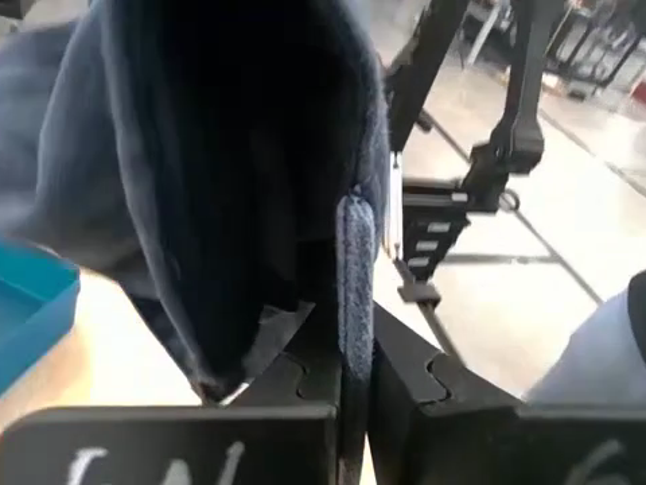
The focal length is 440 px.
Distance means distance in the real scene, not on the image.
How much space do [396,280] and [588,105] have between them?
5871 millimetres

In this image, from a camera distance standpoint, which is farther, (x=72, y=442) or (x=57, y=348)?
(x=57, y=348)

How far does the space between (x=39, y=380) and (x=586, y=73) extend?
5.873m

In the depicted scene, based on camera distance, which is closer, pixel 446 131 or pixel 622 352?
pixel 622 352

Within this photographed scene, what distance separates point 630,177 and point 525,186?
151.0 cm

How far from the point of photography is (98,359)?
1.291 ft

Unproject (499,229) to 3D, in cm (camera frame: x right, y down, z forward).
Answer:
(103.3, -7.5, 258.0)

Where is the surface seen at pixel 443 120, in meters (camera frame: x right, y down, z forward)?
(0.985, -1.000, 3.614)

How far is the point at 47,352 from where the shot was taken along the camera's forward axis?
384mm

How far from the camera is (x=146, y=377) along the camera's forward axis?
1.294 feet

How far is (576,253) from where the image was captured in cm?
263.4

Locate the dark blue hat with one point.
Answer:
[354,263]

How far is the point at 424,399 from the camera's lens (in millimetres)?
62

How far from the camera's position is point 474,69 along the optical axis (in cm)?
509.4

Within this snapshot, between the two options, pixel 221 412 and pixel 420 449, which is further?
pixel 420 449

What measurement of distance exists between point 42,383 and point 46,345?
33mm

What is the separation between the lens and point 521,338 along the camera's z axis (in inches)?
75.73

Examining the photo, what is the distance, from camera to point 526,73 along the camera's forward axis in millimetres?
655
